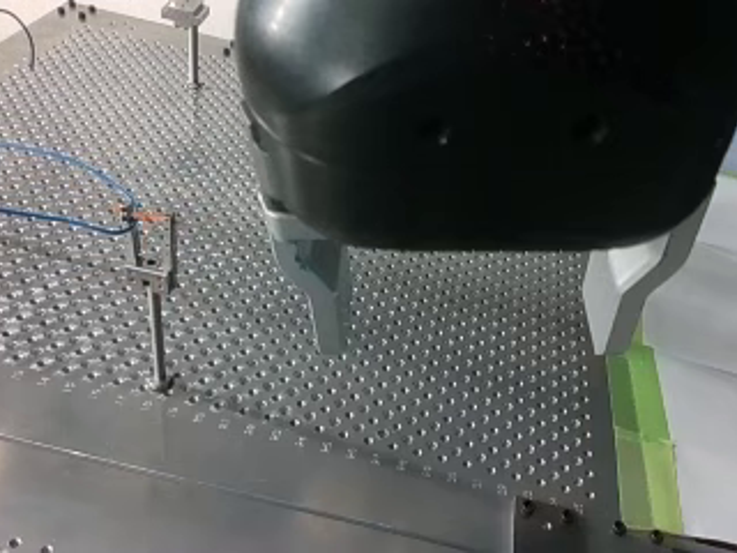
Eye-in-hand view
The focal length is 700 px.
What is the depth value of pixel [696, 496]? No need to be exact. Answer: Its depth is about 56 cm.
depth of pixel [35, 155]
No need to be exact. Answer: Around 77 cm.
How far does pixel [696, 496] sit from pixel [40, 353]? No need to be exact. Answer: Straight line: 54 cm.
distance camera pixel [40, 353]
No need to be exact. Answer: It's 57 cm away.
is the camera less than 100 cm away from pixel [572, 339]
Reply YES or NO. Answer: YES
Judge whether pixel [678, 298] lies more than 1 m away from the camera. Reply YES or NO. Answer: NO
